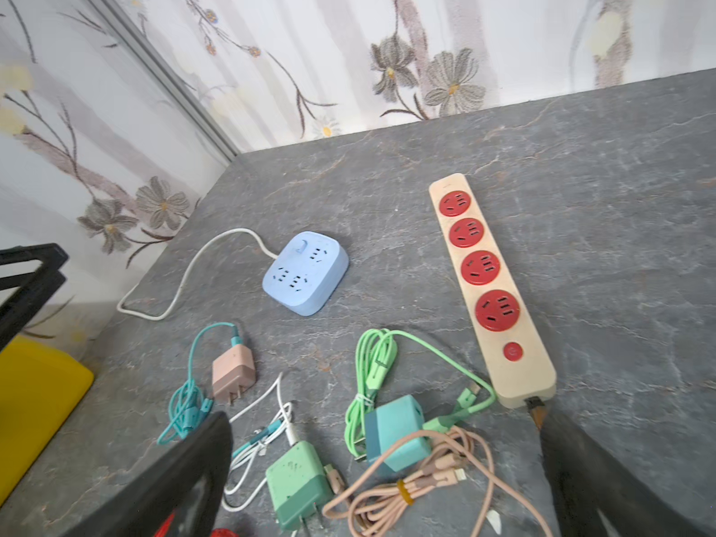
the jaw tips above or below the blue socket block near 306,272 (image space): below
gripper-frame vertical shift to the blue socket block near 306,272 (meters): down 0.104
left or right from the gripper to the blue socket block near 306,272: left
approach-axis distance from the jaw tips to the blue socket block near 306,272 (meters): 0.282
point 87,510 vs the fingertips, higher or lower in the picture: lower
